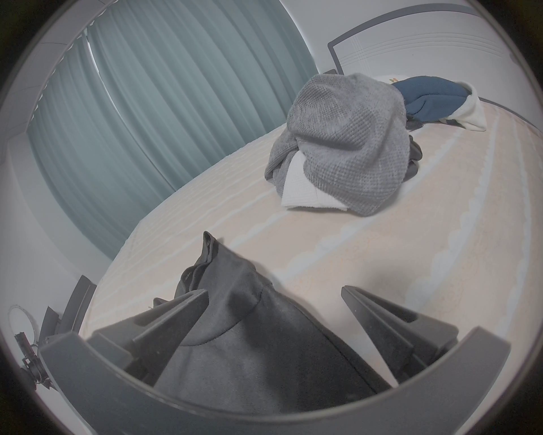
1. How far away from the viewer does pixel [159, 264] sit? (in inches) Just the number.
9.7
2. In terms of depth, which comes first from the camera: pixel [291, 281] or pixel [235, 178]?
pixel [291, 281]
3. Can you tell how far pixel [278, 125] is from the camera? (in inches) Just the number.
45.6
